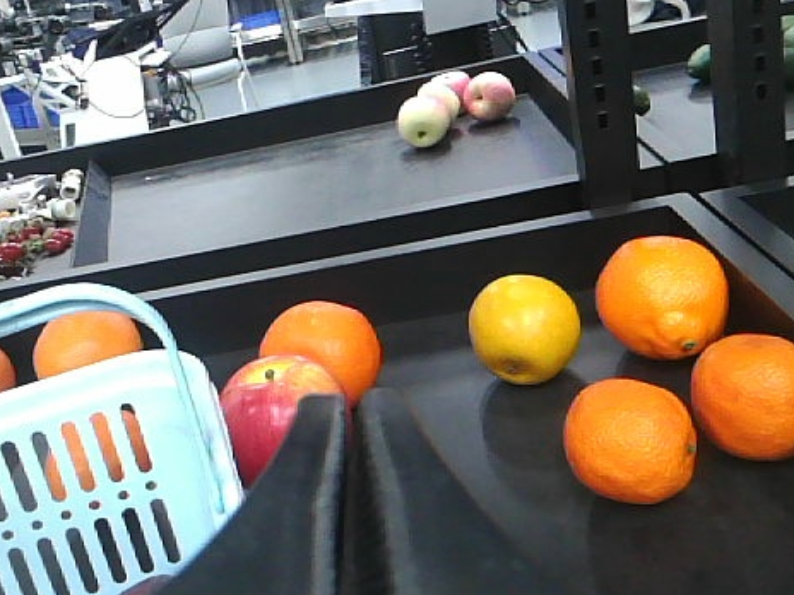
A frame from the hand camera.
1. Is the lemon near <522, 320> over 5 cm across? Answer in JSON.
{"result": true}
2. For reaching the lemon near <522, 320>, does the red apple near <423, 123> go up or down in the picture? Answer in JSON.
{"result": "down"}
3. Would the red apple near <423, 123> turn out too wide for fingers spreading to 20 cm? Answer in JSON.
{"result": false}
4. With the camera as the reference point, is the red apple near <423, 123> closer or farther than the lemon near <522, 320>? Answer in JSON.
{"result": "farther"}
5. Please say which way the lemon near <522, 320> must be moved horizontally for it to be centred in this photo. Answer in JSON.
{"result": "left"}
